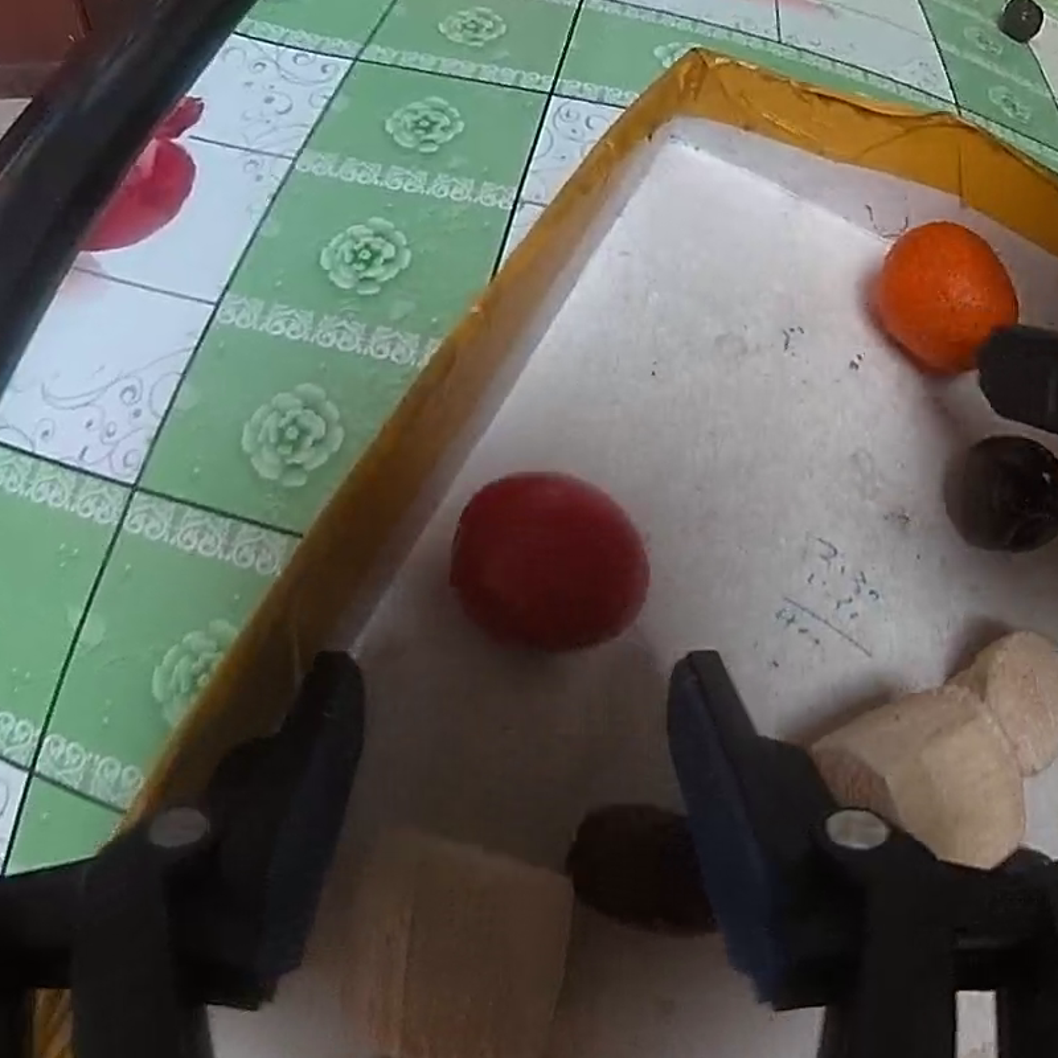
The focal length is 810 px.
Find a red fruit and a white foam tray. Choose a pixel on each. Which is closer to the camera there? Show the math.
Red fruit: at (549, 564), depth ≈ 12.1 cm
White foam tray: at (527, 292), depth ≈ 14.5 cm
Comparison: 12.1 < 14.5
Closer to the camera: red fruit
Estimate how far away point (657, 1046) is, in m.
0.111
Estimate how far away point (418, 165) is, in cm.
19.5
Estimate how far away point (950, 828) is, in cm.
10.3
